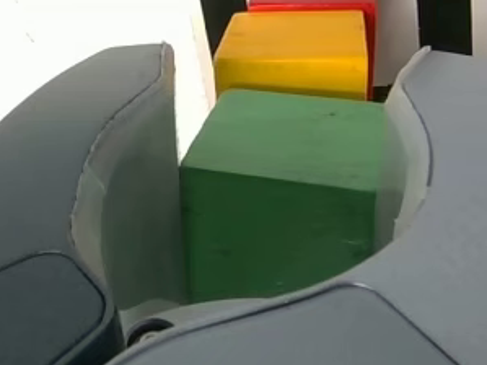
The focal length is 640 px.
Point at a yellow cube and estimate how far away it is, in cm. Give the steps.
Pixel: (271, 51)
Endpoints: (215, 54), (367, 54)
Size in pixels = 367 - 215 = 152 px
Physical size ≈ 4.0 cm
Distance = focal length * physical size / size in pixels = 640 * 4.0 / 152 = 16.8 cm
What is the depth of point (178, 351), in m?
0.059
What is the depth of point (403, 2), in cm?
23.1
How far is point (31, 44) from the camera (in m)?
0.276
